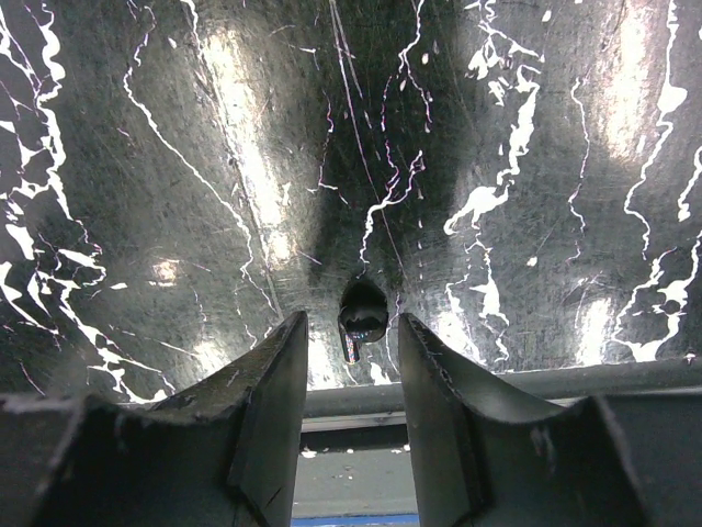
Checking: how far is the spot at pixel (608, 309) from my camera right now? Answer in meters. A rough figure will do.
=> 0.16
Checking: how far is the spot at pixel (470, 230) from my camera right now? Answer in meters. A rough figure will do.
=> 0.14
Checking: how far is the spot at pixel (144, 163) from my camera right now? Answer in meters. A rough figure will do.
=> 0.14
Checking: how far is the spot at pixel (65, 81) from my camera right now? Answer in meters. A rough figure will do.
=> 0.12
